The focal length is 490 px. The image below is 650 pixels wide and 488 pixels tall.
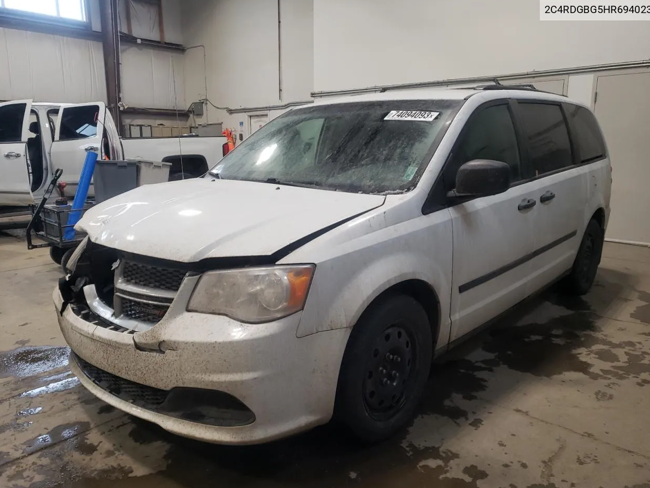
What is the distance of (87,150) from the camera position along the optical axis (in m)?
7.23

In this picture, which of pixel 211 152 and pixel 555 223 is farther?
pixel 211 152

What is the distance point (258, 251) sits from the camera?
1.75m

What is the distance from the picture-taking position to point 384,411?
7.17 feet

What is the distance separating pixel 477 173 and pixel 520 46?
240 inches

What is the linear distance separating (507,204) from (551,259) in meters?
0.90

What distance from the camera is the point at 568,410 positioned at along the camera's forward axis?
2.53 meters

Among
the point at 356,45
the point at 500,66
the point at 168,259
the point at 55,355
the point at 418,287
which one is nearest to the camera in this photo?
the point at 168,259

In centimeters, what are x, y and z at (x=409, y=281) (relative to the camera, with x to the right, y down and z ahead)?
(37, 17, 218)

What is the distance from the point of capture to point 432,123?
251cm

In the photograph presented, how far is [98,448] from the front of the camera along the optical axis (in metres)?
2.23

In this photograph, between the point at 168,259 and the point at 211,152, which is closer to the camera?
the point at 168,259

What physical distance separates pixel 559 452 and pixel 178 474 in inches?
65.3

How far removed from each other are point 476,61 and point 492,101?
5.56m

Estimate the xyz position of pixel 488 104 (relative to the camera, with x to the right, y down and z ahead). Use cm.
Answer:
(91, -77, 274)

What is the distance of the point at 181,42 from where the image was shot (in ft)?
47.1

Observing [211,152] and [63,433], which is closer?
[63,433]

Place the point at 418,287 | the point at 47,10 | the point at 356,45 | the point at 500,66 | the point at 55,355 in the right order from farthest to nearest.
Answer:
1. the point at 47,10
2. the point at 356,45
3. the point at 500,66
4. the point at 55,355
5. the point at 418,287

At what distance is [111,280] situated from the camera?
2.33m

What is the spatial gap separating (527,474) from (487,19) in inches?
284

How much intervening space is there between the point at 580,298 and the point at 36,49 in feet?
41.4

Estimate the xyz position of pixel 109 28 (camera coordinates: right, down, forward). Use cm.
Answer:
(-543, -541, 1246)

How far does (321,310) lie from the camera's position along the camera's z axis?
5.83ft
